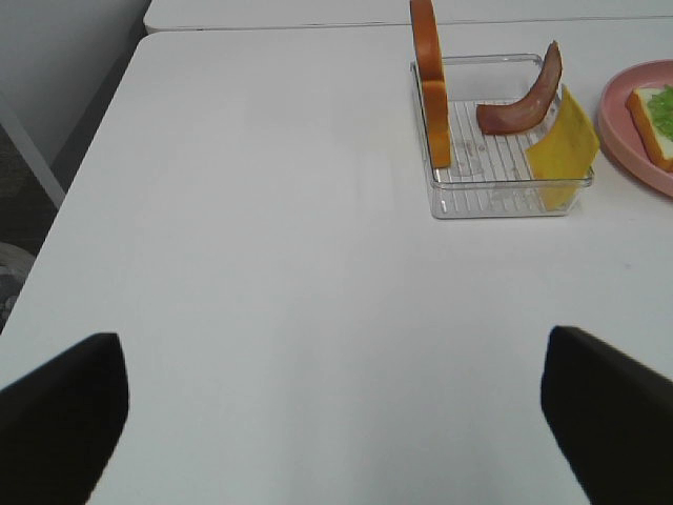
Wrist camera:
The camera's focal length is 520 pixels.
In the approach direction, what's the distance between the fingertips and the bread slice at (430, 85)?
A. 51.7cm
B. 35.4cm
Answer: B. 35.4cm
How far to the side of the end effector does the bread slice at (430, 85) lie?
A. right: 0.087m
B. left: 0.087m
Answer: A. right: 0.087m
